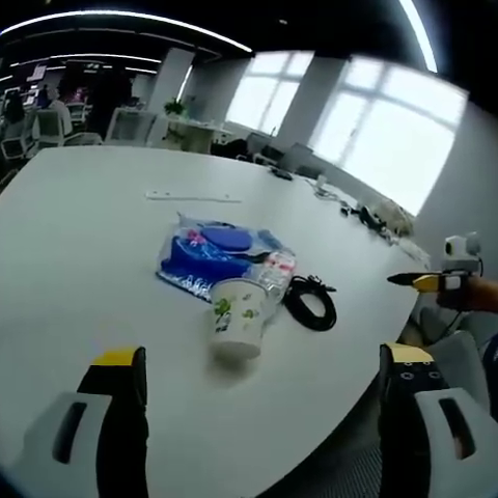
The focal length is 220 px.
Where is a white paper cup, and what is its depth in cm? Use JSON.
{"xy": [238, 298], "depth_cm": 24.4}
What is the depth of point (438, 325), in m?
1.241
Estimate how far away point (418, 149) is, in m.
1.732
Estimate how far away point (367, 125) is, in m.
2.096
